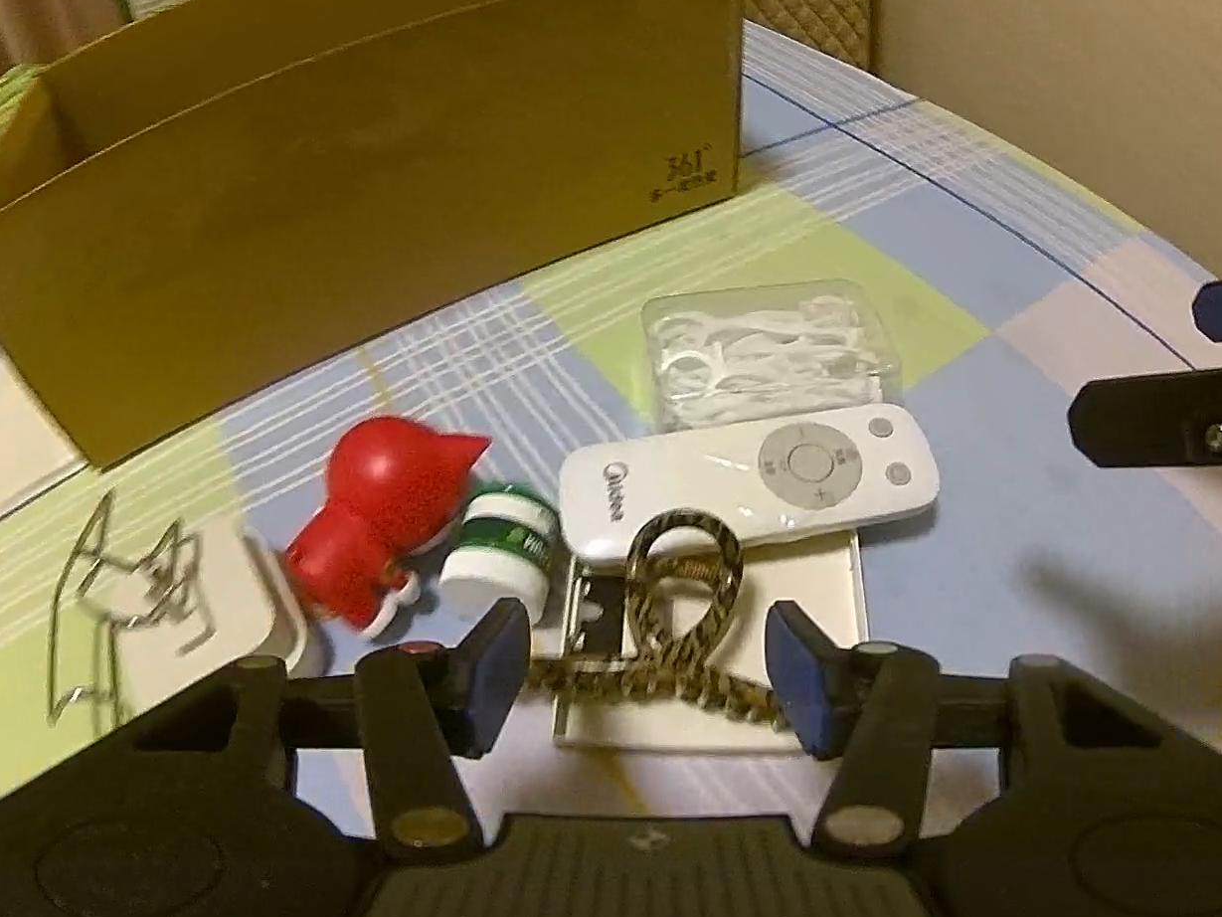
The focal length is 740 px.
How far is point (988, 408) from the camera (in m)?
0.265
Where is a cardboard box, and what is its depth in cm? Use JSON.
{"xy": [394, 121], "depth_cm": 23.8}
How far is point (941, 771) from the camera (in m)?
0.174
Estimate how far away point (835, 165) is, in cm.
38.0
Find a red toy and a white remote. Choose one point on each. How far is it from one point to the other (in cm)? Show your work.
Red toy: pixel (394, 476), depth ≈ 20.9 cm
White remote: pixel (818, 471), depth ≈ 21.9 cm
Difference across the image ≈ 12.6 cm
Depth difference = 21.9 - 20.9 = 1.0 cm
Total distance = sqrt(difference across the image^2 + depth difference^2) = sqrt(12.6^2 + 1.0^2) = 12.6 cm
